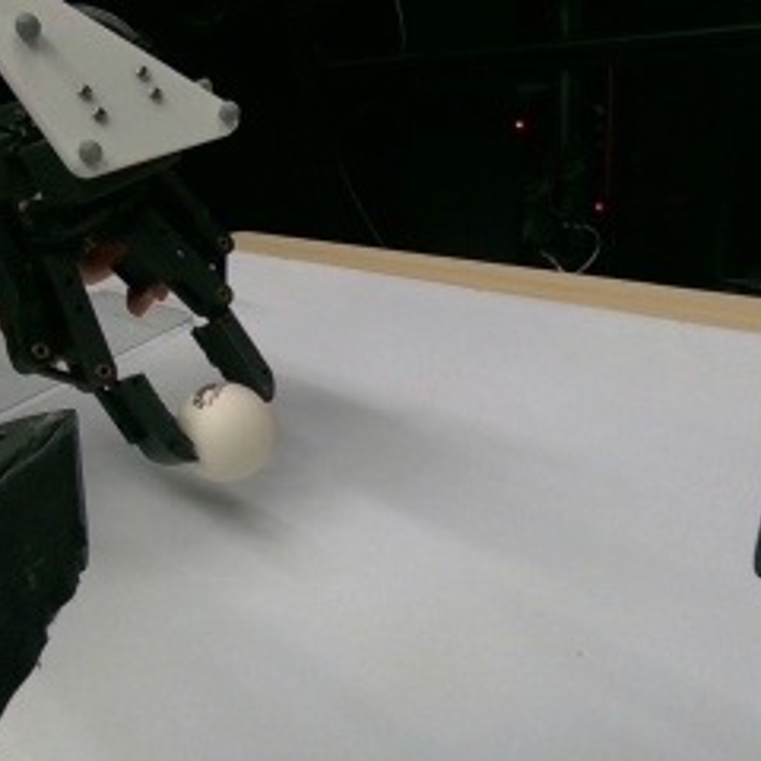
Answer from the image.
Q1. Give your best guess for how wide the white ball is.
a) 6 centimetres b) 3 centimetres
A1. b

